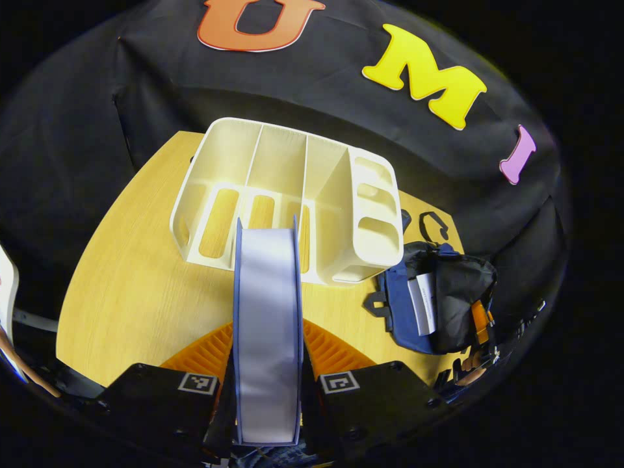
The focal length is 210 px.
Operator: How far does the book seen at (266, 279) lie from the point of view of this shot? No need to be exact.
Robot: 5 in
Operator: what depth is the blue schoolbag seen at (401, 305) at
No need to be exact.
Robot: 16 in
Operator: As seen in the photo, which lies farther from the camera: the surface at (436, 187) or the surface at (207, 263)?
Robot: The surface at (436, 187)
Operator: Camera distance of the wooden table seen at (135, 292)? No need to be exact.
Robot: 10 in
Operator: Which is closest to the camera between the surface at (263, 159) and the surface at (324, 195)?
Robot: The surface at (263, 159)
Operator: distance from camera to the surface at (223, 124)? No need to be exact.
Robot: 11 in
